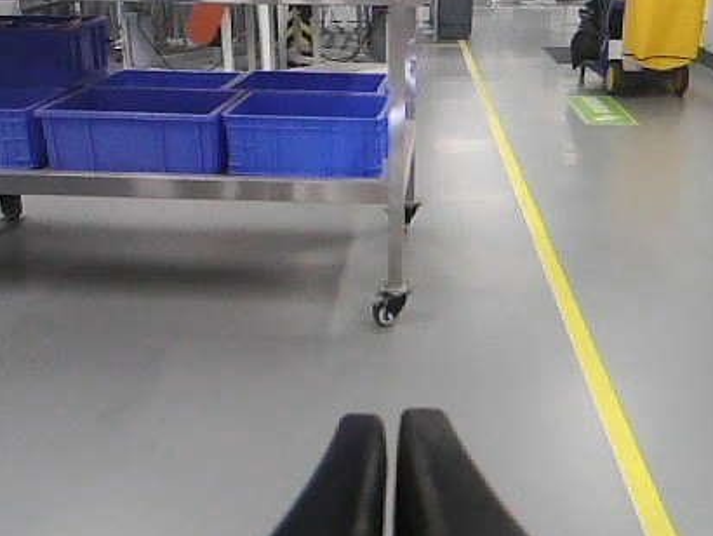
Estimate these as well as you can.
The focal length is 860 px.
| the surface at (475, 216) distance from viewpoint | 3039 mm |
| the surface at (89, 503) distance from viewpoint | 1622 mm |
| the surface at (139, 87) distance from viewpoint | 2392 mm |
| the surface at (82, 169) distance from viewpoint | 2192 mm |
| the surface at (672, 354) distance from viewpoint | 2146 mm |
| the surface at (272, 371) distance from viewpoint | 2059 mm |
